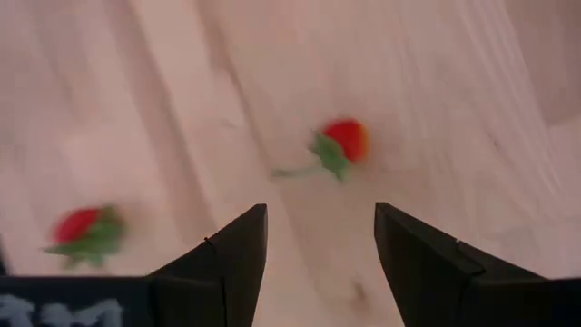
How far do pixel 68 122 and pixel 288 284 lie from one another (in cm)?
18.8

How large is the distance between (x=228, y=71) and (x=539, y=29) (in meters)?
0.161

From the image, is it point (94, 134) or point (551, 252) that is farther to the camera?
point (94, 134)

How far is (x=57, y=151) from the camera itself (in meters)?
0.210

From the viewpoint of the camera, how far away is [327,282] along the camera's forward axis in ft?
0.579

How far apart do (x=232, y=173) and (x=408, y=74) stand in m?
0.115

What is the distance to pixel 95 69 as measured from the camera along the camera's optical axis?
0.195 m

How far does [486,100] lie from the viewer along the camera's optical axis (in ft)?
0.484

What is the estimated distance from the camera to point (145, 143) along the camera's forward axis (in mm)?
193

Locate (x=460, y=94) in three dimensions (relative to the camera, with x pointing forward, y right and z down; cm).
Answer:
(15.0, 8.7, -3.7)

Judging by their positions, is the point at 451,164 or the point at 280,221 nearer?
the point at 451,164

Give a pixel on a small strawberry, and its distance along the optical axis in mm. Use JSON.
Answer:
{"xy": [343, 141], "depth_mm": 150}

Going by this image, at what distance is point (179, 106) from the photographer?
0.185 m

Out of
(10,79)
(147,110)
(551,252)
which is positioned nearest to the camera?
(551,252)

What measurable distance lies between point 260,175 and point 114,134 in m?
0.106

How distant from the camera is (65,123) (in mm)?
205

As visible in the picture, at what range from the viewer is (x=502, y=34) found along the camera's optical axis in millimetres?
143

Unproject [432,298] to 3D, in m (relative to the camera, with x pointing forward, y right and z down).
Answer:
(0.068, 0.033, 0.031)
